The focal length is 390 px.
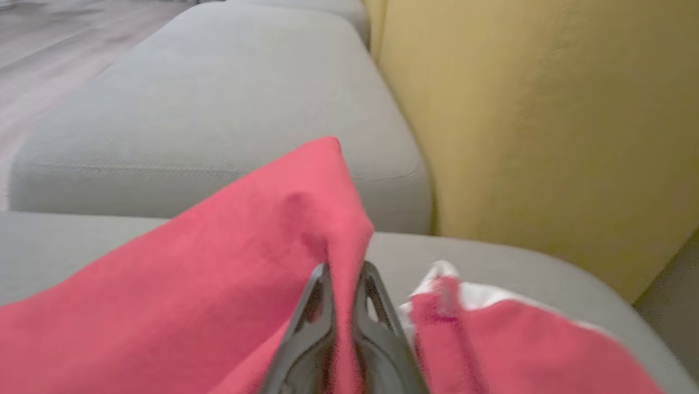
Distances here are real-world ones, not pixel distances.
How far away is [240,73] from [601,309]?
1.975 feet

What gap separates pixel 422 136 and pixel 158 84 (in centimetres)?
41.7

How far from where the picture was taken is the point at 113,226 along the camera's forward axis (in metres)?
0.315

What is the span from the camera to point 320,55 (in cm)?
83.1

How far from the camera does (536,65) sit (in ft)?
1.246

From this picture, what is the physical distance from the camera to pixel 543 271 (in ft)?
1.132

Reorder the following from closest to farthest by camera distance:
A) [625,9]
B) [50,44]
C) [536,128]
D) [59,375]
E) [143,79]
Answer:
[59,375] → [625,9] → [536,128] → [143,79] → [50,44]

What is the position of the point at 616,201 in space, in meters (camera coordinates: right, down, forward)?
(0.289, 0.005, 0.421)

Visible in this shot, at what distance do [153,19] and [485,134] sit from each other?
2794 millimetres

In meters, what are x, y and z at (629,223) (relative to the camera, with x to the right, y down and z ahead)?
(0.319, 0.031, 0.438)

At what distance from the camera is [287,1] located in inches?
59.77

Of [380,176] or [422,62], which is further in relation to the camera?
[422,62]

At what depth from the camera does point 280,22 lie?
41.45 inches

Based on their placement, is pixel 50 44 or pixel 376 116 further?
pixel 50 44

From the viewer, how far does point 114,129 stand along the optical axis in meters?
0.478

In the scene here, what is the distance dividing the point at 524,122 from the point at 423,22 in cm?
45.0

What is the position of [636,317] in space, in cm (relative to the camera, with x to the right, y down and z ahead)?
(23.5, 9.8, 30.5)

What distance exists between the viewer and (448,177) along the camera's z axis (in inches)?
20.34

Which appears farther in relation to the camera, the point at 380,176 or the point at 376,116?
the point at 376,116

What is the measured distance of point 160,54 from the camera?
0.721 m

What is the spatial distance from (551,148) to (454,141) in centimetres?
13.3

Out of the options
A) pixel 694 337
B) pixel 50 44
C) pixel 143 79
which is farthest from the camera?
pixel 50 44

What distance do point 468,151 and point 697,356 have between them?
381 mm
